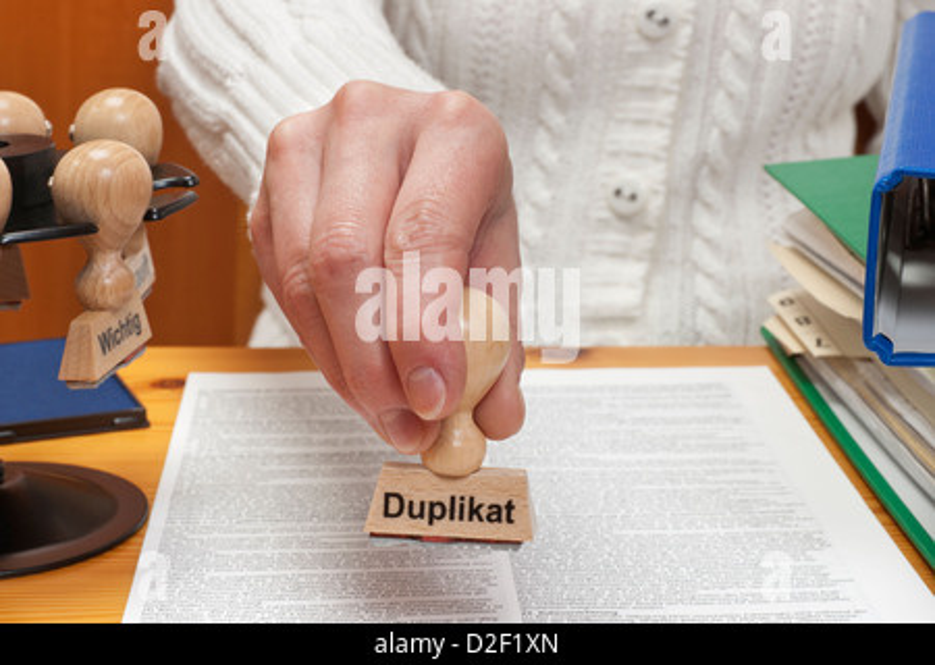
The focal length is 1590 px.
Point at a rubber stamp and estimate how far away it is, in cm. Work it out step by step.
Pixel: (460, 458)
Edges: (441, 539), (495, 302)
Size in pixels = √((495 - 441)² + (539 - 302)²) = 243 px
Real size ≈ 7.3 cm
Depth = focal length · real size / size in pixels = 1590 · 7.3 / 243 = 47.8 cm
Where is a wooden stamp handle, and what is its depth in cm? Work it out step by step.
Pixel: (481, 381)
Edges: (451, 476), (491, 298)
Size in pixels = √((491 - 451)² + (476 - 298)²) = 182 px
Real size ≈ 5.3 cm
Depth = focal length · real size / size in pixels = 1590 · 5.3 / 182 = 46.3 cm
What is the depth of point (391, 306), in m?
0.44
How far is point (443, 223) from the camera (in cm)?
45.4
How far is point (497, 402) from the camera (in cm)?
47.7
